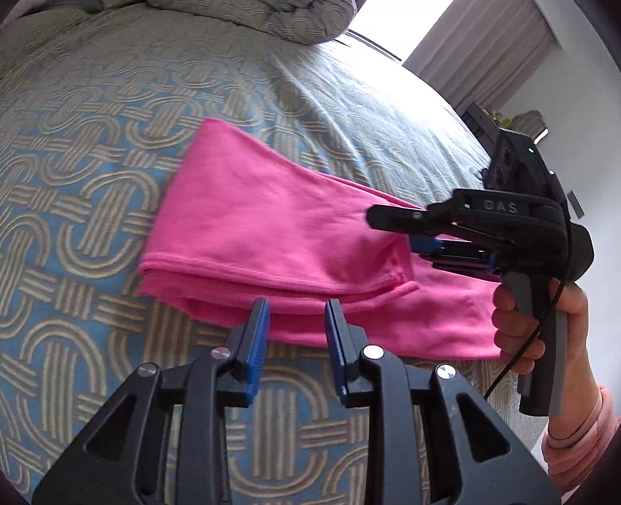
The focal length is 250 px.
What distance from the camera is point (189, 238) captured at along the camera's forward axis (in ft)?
0.425

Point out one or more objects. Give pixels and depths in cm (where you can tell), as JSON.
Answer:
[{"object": "pants", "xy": [268, 232], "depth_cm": 15.8}, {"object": "bed", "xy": [87, 160]}]

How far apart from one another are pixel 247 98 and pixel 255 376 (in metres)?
0.300

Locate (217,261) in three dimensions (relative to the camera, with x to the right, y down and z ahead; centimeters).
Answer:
(-5.1, 0.5, 13.1)

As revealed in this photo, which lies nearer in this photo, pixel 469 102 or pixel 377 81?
pixel 377 81

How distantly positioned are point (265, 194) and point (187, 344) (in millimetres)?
115

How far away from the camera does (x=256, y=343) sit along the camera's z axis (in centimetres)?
8.6

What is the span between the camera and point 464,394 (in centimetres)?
5.7

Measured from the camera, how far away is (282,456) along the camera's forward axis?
0.111 meters

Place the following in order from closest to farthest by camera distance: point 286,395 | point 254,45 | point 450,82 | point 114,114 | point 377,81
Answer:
point 286,395, point 114,114, point 254,45, point 377,81, point 450,82

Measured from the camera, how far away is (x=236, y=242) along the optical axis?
142mm

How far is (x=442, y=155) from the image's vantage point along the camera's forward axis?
458 mm

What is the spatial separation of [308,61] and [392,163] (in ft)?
1.013

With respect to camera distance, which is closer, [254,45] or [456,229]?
[456,229]

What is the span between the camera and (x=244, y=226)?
0.496ft

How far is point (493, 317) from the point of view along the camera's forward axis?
153 mm

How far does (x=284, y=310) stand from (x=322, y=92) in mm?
370

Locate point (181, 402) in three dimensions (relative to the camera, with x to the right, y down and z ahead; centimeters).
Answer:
(-4.2, 5.1, 6.3)
